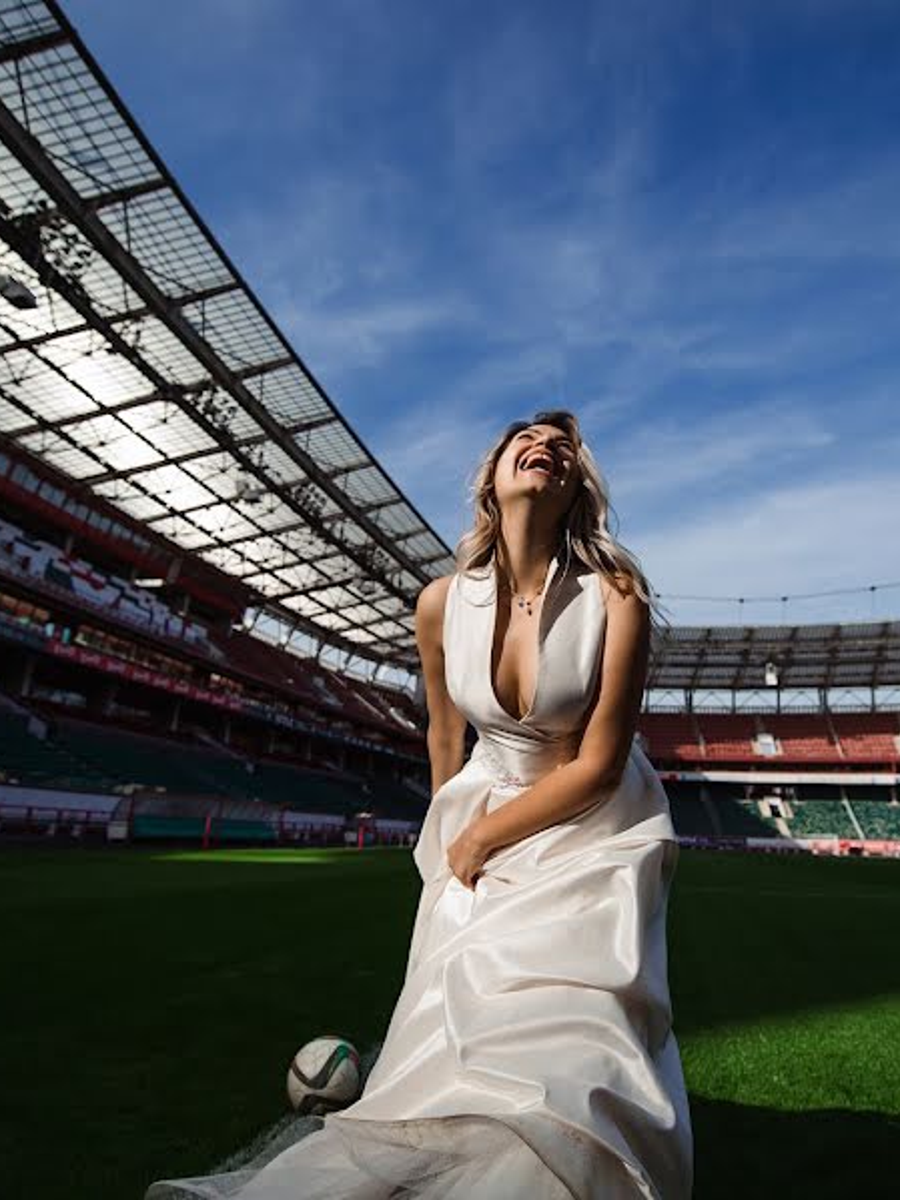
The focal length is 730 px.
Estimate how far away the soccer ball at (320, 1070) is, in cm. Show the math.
Endpoints: (324, 1035), (324, 1113)
Physical span ≈ 22.6 cm
Span in pixels = 1113 - 1035 = 78 px
Distance from the camera = focal length · physical span / span in pixels = 730 · 22.6 / 78 = 211.5 cm
